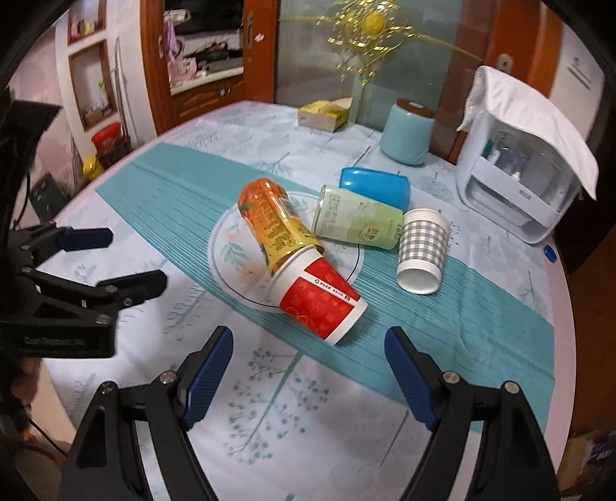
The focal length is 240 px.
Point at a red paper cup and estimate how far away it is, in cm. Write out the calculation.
Pixel: (307, 288)
Endpoints: (283, 264), (348, 330)
Span in pixels = sqrt((348 - 283)^2 + (330 - 264)^2) = 93 px
Actual span ≈ 7.9 cm
Depth = focal length * actual span / span in pixels = 240 * 7.9 / 93 = 20.4 cm
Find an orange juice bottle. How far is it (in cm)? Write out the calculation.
Pixel: (264, 204)
Endpoints: (253, 234), (297, 212)
Span in pixels = sqrt((297 - 253)^2 + (234 - 212)^2) = 49 px
Actual span ≈ 5.4 cm
Depth = focal length * actual span / span in pixels = 240 * 5.4 / 49 = 26.4 cm
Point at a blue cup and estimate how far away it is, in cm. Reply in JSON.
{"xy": [388, 188], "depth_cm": 30.6}
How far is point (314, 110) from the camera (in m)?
0.509
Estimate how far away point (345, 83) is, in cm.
54.8
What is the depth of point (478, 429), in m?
0.168
